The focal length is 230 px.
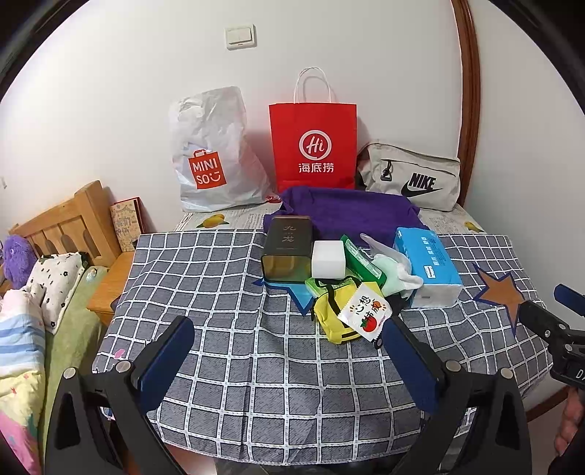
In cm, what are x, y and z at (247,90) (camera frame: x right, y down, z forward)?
(-12.4, -49.4, 53.9)

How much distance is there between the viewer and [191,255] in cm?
44.1

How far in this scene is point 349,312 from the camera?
285mm

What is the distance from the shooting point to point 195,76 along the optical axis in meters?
0.49

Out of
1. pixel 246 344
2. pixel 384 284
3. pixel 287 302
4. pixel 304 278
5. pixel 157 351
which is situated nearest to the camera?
pixel 157 351

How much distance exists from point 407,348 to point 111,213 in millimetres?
1031

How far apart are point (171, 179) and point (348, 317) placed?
74.1cm

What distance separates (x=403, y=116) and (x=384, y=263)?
59.6 cm

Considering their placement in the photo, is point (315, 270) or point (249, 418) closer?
point (249, 418)

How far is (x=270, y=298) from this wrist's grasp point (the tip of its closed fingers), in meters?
0.23

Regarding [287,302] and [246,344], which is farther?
[287,302]

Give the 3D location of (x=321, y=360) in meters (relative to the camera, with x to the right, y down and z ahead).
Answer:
(0.043, 0.137, 0.265)

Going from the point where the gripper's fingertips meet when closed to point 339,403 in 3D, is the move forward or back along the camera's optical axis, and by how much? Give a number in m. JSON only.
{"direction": "forward", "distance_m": 0.081}

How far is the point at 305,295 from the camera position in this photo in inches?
14.07

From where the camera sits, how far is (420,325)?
11.23 inches

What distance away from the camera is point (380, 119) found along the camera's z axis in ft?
1.94

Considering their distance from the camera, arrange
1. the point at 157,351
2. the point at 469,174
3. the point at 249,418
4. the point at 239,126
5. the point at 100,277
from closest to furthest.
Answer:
1. the point at 157,351
2. the point at 249,418
3. the point at 239,126
4. the point at 469,174
5. the point at 100,277

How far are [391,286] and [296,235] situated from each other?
0.17 m

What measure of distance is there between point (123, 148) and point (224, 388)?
0.86 meters

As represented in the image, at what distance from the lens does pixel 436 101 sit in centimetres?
52.4

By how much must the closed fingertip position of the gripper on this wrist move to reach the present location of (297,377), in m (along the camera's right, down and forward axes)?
(0.011, 0.112, 0.107)

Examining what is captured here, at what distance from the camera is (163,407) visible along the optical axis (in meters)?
0.21

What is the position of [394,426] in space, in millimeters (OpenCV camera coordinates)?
(121, 198, 178)

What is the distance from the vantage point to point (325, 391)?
225mm

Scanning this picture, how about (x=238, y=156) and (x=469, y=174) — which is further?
(x=469, y=174)

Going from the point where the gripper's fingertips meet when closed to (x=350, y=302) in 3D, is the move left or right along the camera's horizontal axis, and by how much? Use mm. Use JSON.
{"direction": "right", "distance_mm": 84}

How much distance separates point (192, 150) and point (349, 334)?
50.8cm
